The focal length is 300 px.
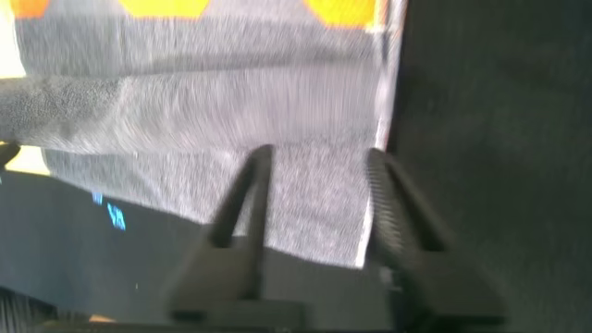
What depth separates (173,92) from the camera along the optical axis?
9.03 inches

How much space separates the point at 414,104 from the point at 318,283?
16.6cm

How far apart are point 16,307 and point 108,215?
1.156 m

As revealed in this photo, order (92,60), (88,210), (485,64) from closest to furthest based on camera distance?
(485,64)
(92,60)
(88,210)

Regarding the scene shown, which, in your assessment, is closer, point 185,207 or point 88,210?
point 185,207

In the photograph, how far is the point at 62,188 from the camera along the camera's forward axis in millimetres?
366

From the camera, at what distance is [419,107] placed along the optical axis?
7.32 inches

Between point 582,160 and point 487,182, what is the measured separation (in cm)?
4.6

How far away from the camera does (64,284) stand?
0.443 m

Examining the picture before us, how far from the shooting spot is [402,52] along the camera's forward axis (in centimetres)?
18.0

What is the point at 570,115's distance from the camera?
0.523 ft

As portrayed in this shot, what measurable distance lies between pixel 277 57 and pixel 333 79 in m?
0.042

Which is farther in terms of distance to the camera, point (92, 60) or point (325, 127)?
point (92, 60)

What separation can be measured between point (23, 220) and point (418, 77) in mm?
542

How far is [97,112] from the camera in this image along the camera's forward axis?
0.266 meters

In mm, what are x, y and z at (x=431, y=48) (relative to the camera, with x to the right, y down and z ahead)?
(80, -71, 174)

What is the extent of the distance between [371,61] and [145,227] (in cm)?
28.6

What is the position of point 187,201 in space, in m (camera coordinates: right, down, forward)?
(-0.094, 0.027, 0.264)

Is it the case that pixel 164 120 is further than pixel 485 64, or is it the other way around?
pixel 164 120

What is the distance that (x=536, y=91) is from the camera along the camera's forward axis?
0.530ft

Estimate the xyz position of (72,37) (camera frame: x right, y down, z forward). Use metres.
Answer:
(-0.192, -0.115, 0.258)

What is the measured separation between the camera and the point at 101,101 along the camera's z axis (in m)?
0.264

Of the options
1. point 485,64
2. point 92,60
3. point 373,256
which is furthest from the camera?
point 92,60
